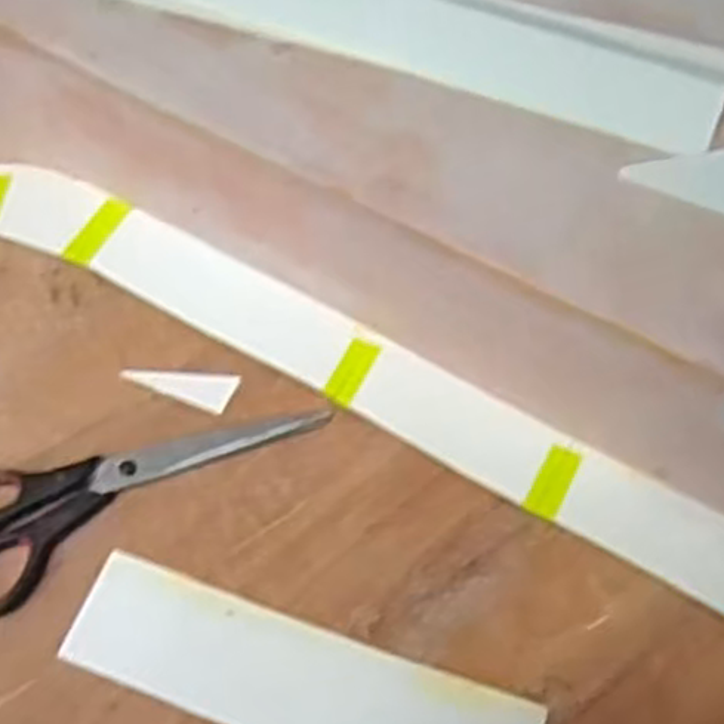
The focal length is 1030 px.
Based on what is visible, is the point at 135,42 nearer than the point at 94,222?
Yes

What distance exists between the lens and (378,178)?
1.602ft

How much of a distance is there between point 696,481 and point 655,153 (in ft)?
0.57

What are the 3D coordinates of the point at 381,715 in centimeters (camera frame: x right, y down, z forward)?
(1.0, 17.3, 50.6)

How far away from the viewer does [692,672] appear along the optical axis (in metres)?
0.51

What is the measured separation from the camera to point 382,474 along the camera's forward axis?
0.56 m

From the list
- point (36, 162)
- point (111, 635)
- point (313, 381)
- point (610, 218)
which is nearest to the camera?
point (610, 218)

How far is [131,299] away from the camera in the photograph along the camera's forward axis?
2.036ft

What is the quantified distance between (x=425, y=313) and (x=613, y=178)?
0.401 ft

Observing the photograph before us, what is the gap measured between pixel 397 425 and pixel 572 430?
0.10m

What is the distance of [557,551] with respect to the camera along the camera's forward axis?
1.783 ft

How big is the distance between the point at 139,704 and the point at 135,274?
0.25 meters

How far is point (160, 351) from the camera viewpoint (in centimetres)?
60.5

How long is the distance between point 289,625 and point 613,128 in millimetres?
295

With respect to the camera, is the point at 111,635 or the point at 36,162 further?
the point at 36,162

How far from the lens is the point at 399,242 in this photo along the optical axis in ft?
1.62

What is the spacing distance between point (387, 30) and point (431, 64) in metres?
0.03

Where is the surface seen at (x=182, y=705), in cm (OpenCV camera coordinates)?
(-8.8, 16.9, 51.1)

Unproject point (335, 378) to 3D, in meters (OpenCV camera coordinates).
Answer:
(-0.015, 0.009, 0.592)

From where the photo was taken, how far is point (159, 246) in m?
0.63

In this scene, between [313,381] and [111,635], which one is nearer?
[111,635]

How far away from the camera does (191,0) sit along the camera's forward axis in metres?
0.55

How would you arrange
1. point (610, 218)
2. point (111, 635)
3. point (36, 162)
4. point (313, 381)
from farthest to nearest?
point (36, 162), point (313, 381), point (111, 635), point (610, 218)
